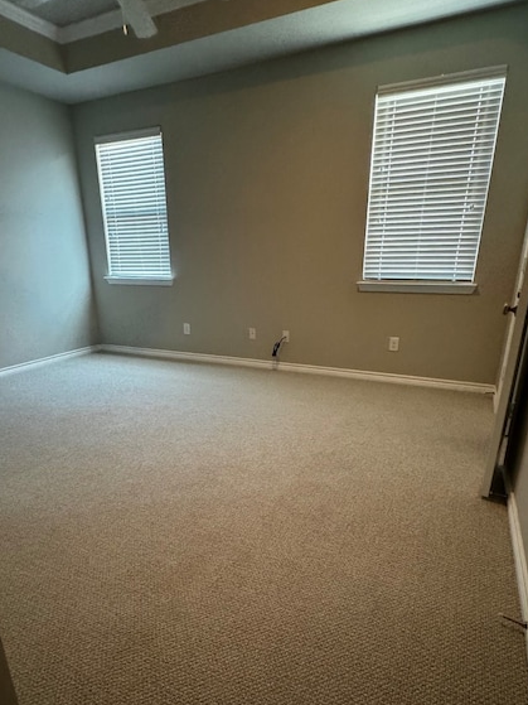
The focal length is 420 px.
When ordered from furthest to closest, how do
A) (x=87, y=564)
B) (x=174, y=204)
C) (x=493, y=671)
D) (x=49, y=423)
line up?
(x=174, y=204) → (x=49, y=423) → (x=87, y=564) → (x=493, y=671)

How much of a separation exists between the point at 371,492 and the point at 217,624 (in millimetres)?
1088

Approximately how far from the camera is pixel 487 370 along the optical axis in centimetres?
358

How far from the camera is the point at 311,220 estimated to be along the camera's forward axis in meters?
3.96

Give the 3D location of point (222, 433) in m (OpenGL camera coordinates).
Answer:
(-0.30, -0.58, -2.83)

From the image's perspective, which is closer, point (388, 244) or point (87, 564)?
point (87, 564)

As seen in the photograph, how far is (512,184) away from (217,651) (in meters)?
3.59

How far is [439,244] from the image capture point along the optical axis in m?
3.61

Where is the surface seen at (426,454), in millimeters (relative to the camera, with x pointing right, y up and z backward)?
(975, -638, -2525)

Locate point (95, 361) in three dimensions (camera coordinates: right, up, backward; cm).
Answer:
(-196, -14, -475)

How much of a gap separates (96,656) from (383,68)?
4.12 meters

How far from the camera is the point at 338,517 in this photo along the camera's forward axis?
1.90 m

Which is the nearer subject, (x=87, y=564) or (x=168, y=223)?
(x=87, y=564)

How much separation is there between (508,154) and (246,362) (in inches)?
107

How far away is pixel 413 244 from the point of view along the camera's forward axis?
3691mm

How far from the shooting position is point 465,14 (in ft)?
10.8

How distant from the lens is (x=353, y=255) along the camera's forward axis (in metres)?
3.88

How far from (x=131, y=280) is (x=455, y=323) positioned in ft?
11.2

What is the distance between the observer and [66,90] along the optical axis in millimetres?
4374

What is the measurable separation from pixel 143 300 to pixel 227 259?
1.21 meters

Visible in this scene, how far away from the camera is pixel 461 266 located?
357cm

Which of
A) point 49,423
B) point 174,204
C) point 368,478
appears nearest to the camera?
point 368,478

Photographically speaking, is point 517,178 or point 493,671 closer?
point 493,671
